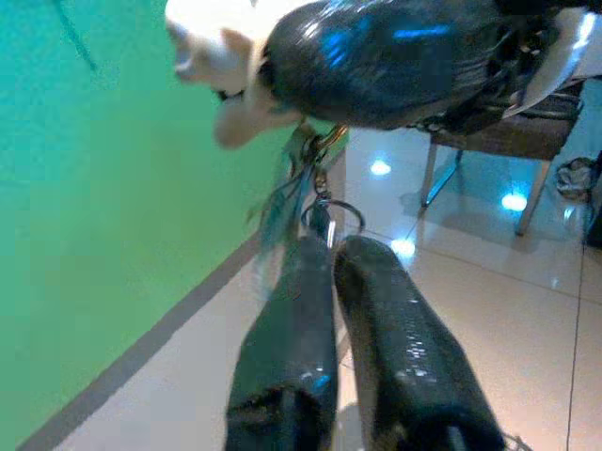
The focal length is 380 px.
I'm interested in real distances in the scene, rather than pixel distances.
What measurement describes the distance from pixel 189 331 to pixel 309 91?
1.454 feet

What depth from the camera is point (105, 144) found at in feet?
0.950

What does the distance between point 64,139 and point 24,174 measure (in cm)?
3.4

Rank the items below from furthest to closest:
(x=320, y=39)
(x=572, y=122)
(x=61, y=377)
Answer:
(x=572, y=122) → (x=61, y=377) → (x=320, y=39)

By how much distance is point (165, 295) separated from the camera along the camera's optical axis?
39.7 centimetres

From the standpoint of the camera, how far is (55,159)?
0.262 metres

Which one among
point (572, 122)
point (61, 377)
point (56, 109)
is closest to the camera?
point (56, 109)

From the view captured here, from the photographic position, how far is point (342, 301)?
0.264 feet

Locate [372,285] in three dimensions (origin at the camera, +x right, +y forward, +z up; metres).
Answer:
(0.013, 0.073, -0.011)

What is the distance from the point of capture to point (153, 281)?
375mm

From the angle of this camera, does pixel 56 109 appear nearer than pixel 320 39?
No

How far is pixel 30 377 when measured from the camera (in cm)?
29.4

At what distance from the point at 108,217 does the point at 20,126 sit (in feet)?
0.303

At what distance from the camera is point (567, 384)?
925 millimetres

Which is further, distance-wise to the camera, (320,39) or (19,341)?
(19,341)

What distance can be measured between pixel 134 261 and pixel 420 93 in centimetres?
32.5

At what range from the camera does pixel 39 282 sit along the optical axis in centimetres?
27.7

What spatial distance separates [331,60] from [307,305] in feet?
0.147

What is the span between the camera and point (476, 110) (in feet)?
0.381

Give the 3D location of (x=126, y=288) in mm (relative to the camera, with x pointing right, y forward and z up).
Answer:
(-162, 347, -58)

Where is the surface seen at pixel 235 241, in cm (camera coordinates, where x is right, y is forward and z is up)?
(-8.5, 47.5, -2.1)

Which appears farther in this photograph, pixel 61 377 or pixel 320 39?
pixel 61 377

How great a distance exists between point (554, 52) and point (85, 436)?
465 mm
